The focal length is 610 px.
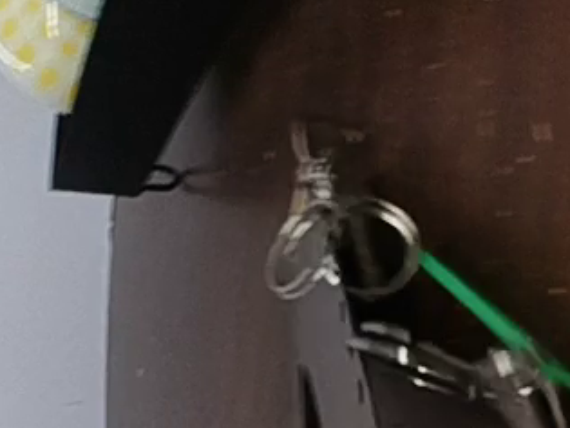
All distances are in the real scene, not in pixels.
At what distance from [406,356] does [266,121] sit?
0.438 ft

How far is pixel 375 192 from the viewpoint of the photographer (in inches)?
6.64

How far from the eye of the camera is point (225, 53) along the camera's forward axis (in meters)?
0.302

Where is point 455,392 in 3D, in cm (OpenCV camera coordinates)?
(3.8, 4.0, 12.9)

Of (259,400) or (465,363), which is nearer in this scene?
(465,363)

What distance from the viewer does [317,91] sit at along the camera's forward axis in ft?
0.676

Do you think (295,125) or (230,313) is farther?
(230,313)

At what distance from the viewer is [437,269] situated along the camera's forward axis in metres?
0.137

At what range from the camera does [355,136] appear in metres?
0.180

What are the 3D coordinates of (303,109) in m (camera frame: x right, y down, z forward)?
(0.006, -0.037, 0.214)

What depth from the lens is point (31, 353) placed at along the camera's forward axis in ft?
1.894

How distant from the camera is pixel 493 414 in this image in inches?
4.70

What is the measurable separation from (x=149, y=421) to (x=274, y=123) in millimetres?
270

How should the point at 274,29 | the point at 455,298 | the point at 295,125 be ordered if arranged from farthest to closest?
the point at 274,29, the point at 295,125, the point at 455,298

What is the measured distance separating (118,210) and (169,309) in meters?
0.217

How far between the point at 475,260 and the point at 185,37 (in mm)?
146

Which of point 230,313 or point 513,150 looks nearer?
point 513,150

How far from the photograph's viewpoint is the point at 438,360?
0.128 metres

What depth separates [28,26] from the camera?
0.872 ft

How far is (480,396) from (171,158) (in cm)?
29.6

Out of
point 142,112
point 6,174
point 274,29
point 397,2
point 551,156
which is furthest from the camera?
point 6,174

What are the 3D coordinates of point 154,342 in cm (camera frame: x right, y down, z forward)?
(-8.9, 8.5, 39.7)

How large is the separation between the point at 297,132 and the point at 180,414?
0.665 ft
